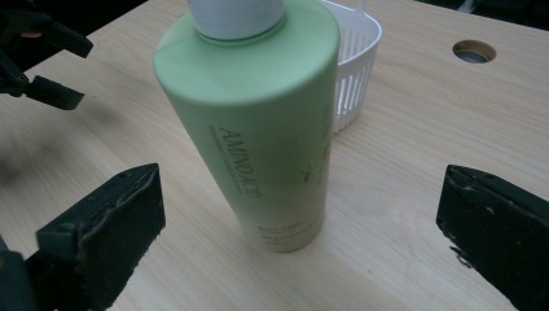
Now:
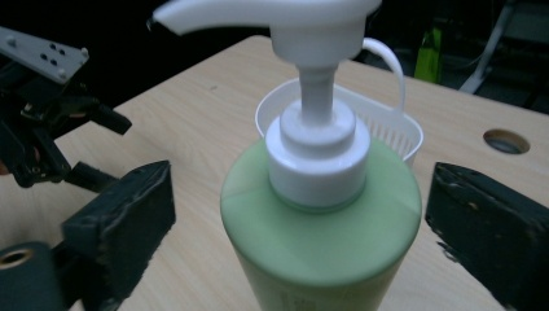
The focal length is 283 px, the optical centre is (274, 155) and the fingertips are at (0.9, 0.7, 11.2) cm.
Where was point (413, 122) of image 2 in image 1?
[373, 20]
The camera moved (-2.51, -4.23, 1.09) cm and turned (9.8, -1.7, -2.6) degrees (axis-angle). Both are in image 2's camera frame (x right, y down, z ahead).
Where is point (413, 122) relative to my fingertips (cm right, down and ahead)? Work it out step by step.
In image 1: (373, 20)
Lens distortion: small
Corrected for the turn = (373, 20) rotated by (-9.8, 1.7, 2.6) degrees = (381, 79)
Shift in y = 79 - 122 = -43 px
Pixels from centre = 79 - 155 = -76 px
Depth = (focal length · move down - pixels from centre · move ahead) / shift = (283 · (-4.23) - (-76) · 1.09) / (-43) = (-1197.09 - (-82.84)) / (-43) = -1114.25 / (-43) = 25.9 cm
Right of the camera = (x - centre x) · depth / focal length = (413 - 274) · 25.9 / 283 = 12.7 cm
Down from the camera = (y - centre y) · depth / focal length = (122 - 155) · 25.9 / 283 = -3.0 cm
From the fingertips = (right, down, depth) - fingertips = (12.7, -3.0, 25.9) - (0.9, 0.7, 11.2) = (11.8, -3.7, 14.7) cm
If I closed now, would that point be between the fingertips? no
